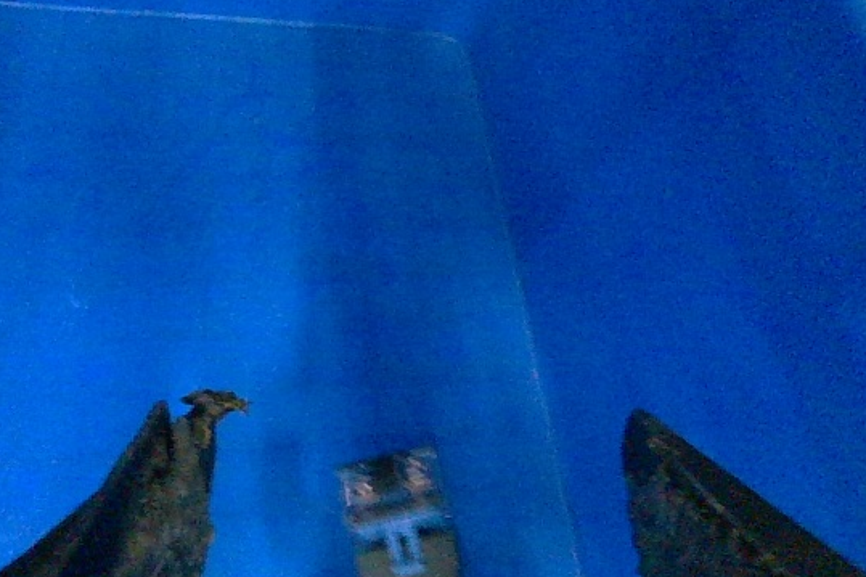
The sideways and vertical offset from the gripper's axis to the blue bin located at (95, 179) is 12.6 cm left and 3.0 cm down.
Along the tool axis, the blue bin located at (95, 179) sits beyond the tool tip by 18.5 cm.
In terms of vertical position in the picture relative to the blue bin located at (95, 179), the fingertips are further down.
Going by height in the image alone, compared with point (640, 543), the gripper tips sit higher.
